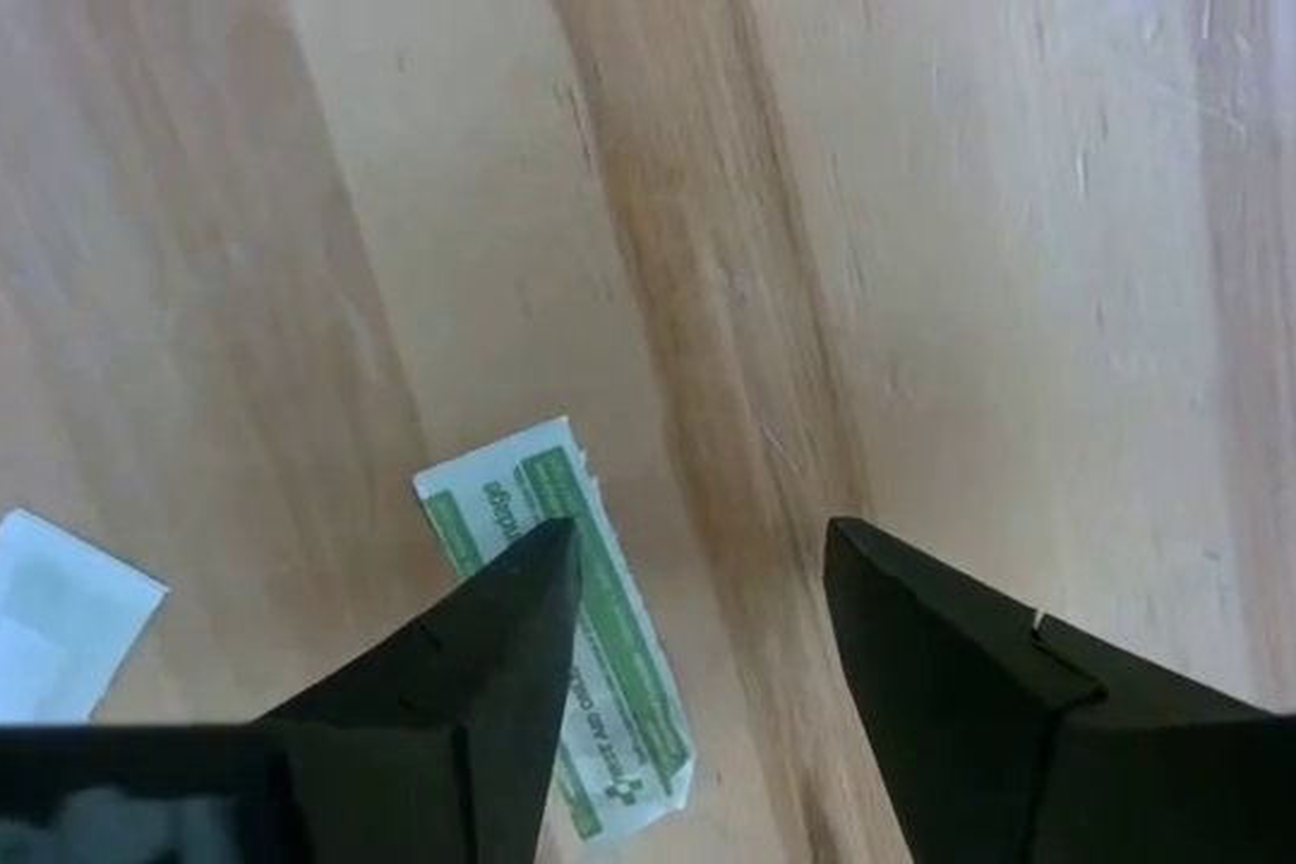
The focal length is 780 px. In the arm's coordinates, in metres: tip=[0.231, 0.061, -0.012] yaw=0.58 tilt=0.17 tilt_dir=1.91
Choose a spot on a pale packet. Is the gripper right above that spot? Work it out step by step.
Pale packet: pixel (13, 615)
Where the gripper would land: (720, 564)
Gap right in the picture ~ -0.093 m
Gap up in the picture ~ -0.004 m
Picture right, in the arm's axes = (cos(yaw), sin(yaw)) = (cos(0.58), sin(0.58)) = (0.836, 0.548)
Picture up, in the arm's axes = (-sin(yaw), cos(yaw)) = (-0.548, 0.836)
Move = gap right * picture right + gap up * picture up = -0.093 * (0.836, 0.548) + (-0.004) * (-0.548, 0.836) = (-0.076, -0.054) m
Goal = tip + move = (0.231, 0.061) + (-0.076, -0.054) = (0.155, 0.007) m
Distance to move = sqrt((-0.076)**2 + (-0.054)**2) = 0.093 m
Lined up (within 0.02 m)? 0.093 >= 0.02, so no
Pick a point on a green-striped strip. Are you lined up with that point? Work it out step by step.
Green-striped strip: pixel (620, 656)
Where the gripper would land: (720, 564)
Gap right in the picture ~ -0.014 m
Gap up in the picture ~ -0.014 m
Picture right, in the arm's axes = (cos(yaw), sin(yaw)) = (cos(0.58), sin(0.58)) = (0.836, 0.548)
Picture up, in the arm's axes = (-sin(yaw), cos(yaw)) = (-0.548, 0.836)
Move = gap right * picture right + gap up * picture up = -0.014 * (0.836, 0.548) + (-0.014) * (-0.548, 0.836) = (-0.004, -0.019) m
Goal = tip + move = (0.231, 0.061) + (-0.004, -0.019) = (0.227, 0.042) m
Distance to move = sqrt((-0.004)**2 + (-0.019)**2) = 0.019 m
Lined up (within 0.02 m)? 0.019 < 0.02, so yes
